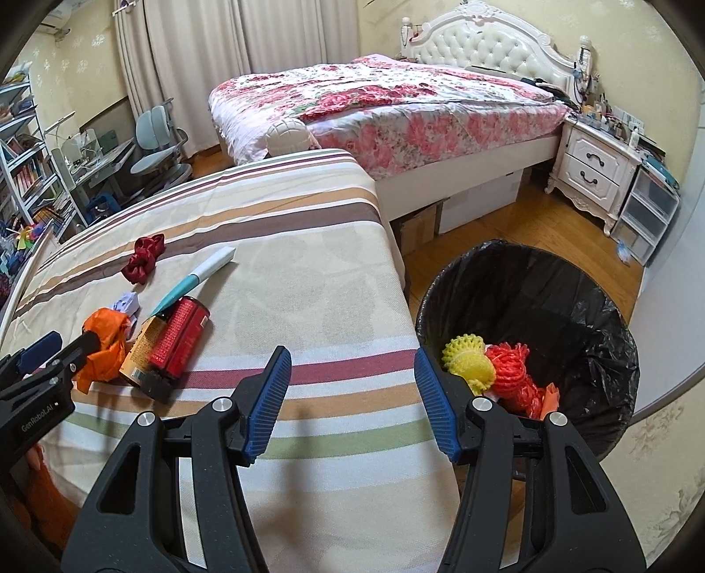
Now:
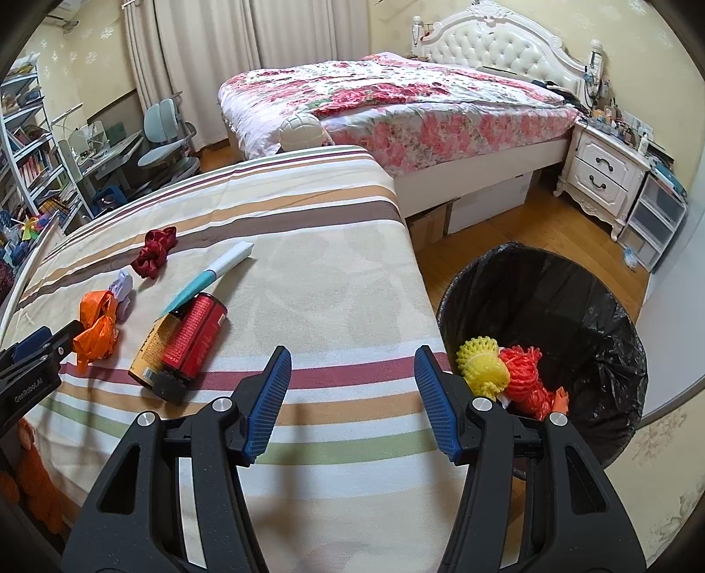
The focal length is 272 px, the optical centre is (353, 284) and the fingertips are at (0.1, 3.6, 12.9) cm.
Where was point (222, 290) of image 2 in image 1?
[206, 293]
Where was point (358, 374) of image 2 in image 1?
[331, 371]
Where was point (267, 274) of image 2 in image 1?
[248, 277]
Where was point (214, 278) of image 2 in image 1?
[197, 282]
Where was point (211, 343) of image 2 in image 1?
[194, 344]
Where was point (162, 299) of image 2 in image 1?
[150, 303]
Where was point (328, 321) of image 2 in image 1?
[305, 320]
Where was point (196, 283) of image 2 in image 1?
[180, 287]
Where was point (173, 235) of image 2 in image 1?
[161, 242]
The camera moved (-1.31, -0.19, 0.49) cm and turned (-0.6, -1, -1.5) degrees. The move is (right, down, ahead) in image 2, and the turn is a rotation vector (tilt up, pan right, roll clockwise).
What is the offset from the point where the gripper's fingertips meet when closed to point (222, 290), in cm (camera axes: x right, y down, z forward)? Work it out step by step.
In image 1: (206, 293)
Lens distortion: too large to triangulate
Depth by eye ≈ 18.5 cm
Right of the camera ≈ -9.7 cm
Down from the camera ≈ 0.4 cm
From the fingertips = (right, down, depth) − fingertips = (-9.7, 0.4, 18.5) − (0.1, 3.6, 12.9) = (-9.8, -3.2, 5.6) cm
Between the fingers? no
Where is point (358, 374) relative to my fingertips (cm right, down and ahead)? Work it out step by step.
In image 1: (331, 371)
Lens distortion: small
With the camera's turn undone = (331, 371) rotated by (0.6, 1, 1.5) degrees = (334, 367)
Disparity in x = 334 − 358 = -24 px
Pixels from centre = 334 − 353 = -19 px
Depth = (focal length × move right − pixels from centre × move ahead) ÷ disparity = (272 × (-1.31) − (-19) × 0.49) ÷ (-24) = (-356.32 − (-9.31)) ÷ (-24) = -347.01 ÷ (-24) = 14.5 cm
Right of the camera ≈ 0.3 cm
Down from the camera ≈ 5.0 cm
From the fingertips = (right, down, depth) − fingertips = (0.3, 5.0, 14.5) − (0.1, 3.6, 12.9) = (0.2, 1.4, 1.6) cm
Between the fingers? maybe
